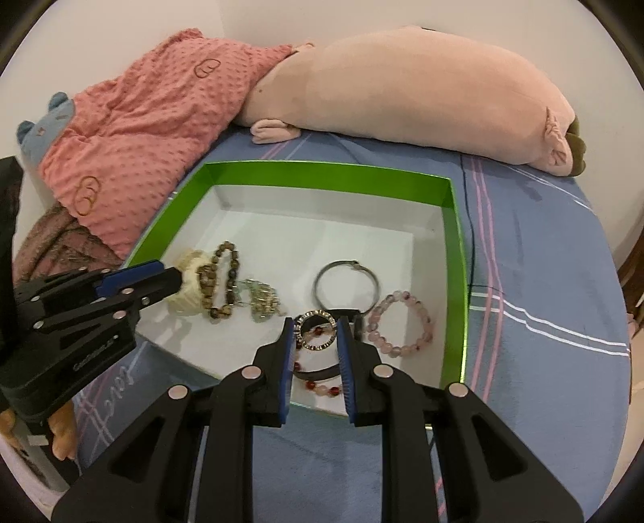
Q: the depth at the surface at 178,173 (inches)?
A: 13.8 in
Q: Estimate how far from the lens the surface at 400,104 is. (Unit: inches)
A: 11.5 in
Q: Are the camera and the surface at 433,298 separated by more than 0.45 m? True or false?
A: false
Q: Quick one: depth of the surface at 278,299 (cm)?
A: 22.6 cm
